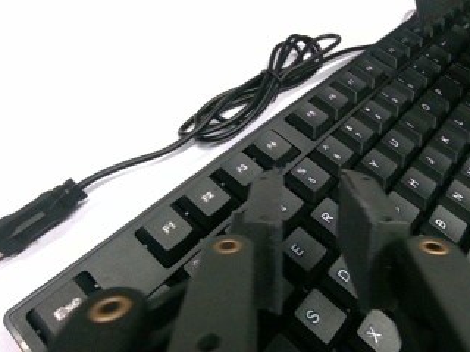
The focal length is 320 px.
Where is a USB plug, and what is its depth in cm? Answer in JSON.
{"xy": [18, 229], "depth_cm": 12.1}
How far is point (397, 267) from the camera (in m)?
0.069
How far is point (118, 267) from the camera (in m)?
0.109
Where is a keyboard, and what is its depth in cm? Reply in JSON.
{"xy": [422, 118], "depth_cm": 17.1}
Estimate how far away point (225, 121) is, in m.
0.165
